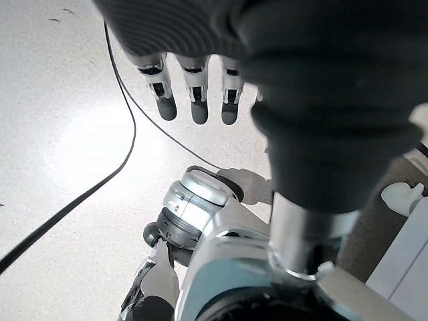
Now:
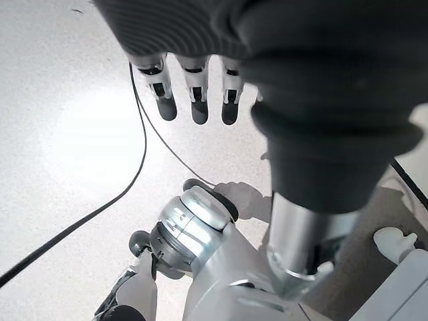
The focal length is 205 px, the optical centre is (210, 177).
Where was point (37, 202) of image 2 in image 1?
[47, 211]
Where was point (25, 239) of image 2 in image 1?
[40, 249]
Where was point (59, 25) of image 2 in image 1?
[40, 36]
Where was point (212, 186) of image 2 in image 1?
[214, 170]
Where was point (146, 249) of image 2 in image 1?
[160, 239]
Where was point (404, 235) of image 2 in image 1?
[411, 187]
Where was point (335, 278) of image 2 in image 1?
[350, 243]
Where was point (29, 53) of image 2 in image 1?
[15, 68]
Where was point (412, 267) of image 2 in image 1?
[424, 215]
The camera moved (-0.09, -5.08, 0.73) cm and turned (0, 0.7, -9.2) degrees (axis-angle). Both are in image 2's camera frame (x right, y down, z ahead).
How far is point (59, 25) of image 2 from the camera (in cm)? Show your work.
In image 1: (40, 36)
Lens distortion: small
Without the rotation = (40, 36) rotated by (0, -0.7, 9.2) degrees = (61, 9)
Disparity in y = 9 - 25 = -16 px
Pixels from centre = 9 - 177 = -168 px
Depth = (focal length * move down - pixels from centre * move ahead) / disparity = (205 * (-5.08) - (-168) * 0.73) / (-16) = (-1041.4 - (-122.64)) / (-16) = -918.76 / (-16) = 57.4 cm
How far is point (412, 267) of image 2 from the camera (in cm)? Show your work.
In image 1: (424, 215)
Lens distortion: small
Without the rotation = (424, 215) rotated by (0, -0.7, 9.2) degrees = (410, 248)
Disparity in y = 248 - 267 = -19 px
Pixels from centre = 248 - 177 = 71 px
Depth = (focal length * move down - pixels from centre * move ahead) / disparity = (205 * (-5.08) - 71 * 0.73) / (-19) = (-1041.4 - 51.83) / (-19) = -1093.23 / (-19) = 57.5 cm
